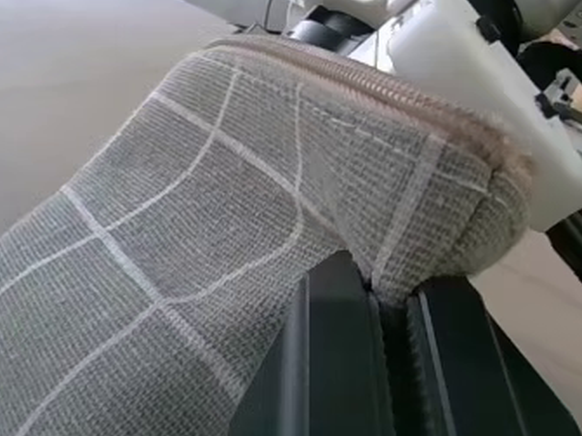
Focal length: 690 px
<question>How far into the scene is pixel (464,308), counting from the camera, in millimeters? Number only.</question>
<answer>77</answer>
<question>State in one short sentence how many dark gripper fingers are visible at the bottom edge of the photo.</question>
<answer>There are two dark gripper fingers.</answer>
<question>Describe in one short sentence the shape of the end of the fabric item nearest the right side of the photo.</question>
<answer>It has a rounded end.</answer>
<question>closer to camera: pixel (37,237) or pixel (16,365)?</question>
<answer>pixel (16,365)</answer>
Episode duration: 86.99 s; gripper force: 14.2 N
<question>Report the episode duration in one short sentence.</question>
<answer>The episode duration is 86.99 s.</answer>
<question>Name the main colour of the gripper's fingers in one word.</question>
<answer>Black</answer>
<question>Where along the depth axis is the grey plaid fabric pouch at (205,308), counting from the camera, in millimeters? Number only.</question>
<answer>110</answer>
